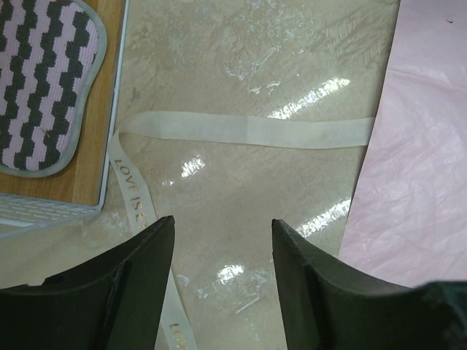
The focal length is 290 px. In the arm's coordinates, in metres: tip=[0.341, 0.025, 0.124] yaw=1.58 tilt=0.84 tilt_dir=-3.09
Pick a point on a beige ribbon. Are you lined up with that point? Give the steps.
Beige ribbon: at (166, 125)
Going straight down, the gripper lands at: (233, 203)
Error right in the image ≈ -0.060 m
Error up in the image ≈ 0.071 m
Image right, in the arm's axes = (cos(yaw), sin(yaw)) = (cos(1.58), sin(1.58)) = (-0.009, 1.000)
Image up, in the arm's axes = (-sin(yaw), cos(yaw)) = (-1.000, -0.009)
Move = error right · image right + error up · image up = -0.060 · (-0.009, 1.000) + 0.071 · (-1.000, -0.009) = (-0.070, -0.061) m
New position = tip + move = (0.341, 0.025) + (-0.070, -0.061) = (0.271, -0.036) m
Distance to move = √((-0.070)² + (-0.061)²) = 0.093 m
Lined up (within 0.02 m)? 0.093 ≥ 0.02, so no
